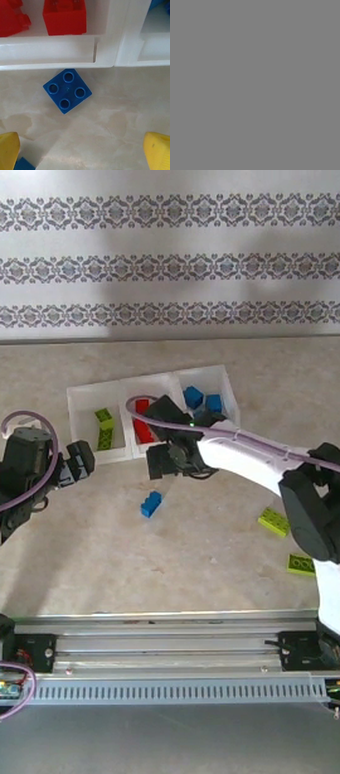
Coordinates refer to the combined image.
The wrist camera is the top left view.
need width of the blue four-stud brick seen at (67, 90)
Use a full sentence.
The blue four-stud brick seen at (67, 90) measures 3.1 centimetres across.
